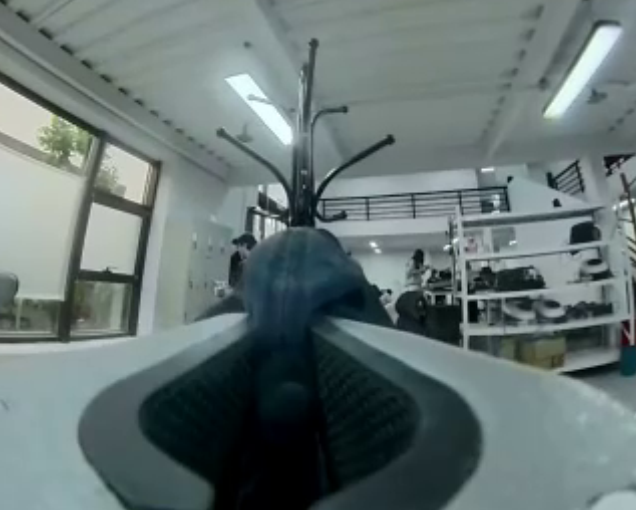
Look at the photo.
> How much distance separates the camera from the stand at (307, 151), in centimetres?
It's roughly 63.4 centimetres from the lens.
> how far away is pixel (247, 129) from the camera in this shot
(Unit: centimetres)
Its depth is about 265.2 centimetres.
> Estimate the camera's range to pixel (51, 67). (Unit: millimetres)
Depth: 1594 millimetres.
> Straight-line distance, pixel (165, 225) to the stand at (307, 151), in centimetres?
approx 318.8 centimetres
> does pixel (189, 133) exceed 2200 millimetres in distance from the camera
yes
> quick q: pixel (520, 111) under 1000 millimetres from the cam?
no
